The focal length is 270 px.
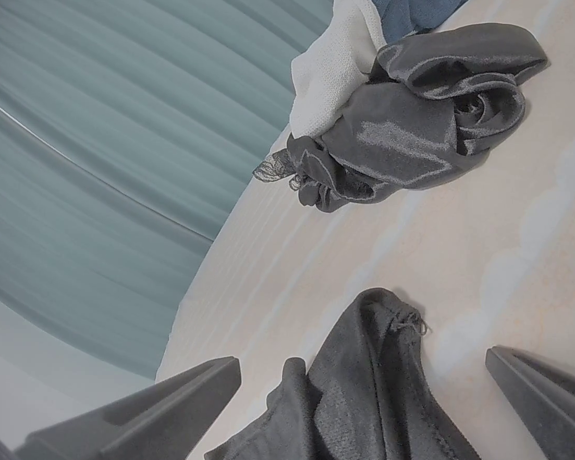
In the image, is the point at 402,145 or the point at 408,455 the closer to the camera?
the point at 408,455

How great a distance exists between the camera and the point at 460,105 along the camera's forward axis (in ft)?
0.381

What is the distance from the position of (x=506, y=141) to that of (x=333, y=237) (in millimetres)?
146

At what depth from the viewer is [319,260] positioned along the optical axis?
0.727 ft

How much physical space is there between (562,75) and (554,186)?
70 millimetres

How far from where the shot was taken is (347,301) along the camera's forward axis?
0.161 meters

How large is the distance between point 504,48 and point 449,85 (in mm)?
39

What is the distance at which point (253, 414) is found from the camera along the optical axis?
0.199m

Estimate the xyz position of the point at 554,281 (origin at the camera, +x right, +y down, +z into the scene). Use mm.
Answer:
(85, 18, 59)

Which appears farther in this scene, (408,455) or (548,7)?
(548,7)

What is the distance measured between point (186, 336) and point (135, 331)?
1.664m

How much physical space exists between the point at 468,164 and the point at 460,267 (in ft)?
0.175

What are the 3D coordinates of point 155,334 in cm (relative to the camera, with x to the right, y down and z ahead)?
(-107.2, 80.7, 205.0)

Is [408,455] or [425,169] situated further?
[425,169]

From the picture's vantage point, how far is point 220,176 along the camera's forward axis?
157.5 cm

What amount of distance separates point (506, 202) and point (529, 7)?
184 millimetres

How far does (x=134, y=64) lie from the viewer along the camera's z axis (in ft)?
4.132

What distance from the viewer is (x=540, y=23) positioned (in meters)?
0.098

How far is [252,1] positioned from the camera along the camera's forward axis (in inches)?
46.14

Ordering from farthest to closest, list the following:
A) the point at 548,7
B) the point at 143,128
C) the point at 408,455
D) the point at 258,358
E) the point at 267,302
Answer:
the point at 143,128 → the point at 267,302 → the point at 258,358 → the point at 548,7 → the point at 408,455

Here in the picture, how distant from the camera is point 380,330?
0.107m

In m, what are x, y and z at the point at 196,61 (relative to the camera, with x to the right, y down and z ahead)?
(-0.517, -0.866, 1.291)

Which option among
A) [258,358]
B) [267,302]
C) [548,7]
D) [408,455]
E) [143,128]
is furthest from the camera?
[143,128]
